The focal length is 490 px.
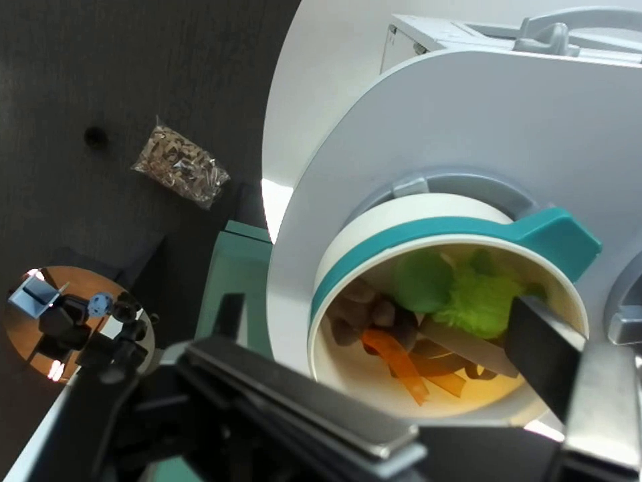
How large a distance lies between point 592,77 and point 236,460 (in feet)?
0.805

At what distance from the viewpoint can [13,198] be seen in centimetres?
160.9

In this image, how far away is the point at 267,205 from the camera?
78.0 cm

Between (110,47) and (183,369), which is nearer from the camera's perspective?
(183,369)

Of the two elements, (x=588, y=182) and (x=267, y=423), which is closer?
(x=267, y=423)

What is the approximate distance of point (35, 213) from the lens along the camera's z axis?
163.3cm

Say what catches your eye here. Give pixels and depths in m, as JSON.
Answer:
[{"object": "bowl", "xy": [343, 369], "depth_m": 0.270}]

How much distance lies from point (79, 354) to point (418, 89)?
1.456 m

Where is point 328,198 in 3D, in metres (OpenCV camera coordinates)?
(0.004, -0.024, 0.283)

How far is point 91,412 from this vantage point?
0.315ft

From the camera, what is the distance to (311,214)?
11.33 inches

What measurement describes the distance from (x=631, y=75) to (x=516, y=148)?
0.192ft

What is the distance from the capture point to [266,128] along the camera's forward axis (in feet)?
2.367

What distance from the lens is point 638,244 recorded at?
0.294 metres

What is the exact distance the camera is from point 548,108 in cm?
25.5

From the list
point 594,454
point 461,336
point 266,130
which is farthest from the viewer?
point 266,130

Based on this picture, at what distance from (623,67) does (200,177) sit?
136.2cm

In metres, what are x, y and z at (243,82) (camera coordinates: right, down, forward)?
(-0.227, -0.459, 1.413)
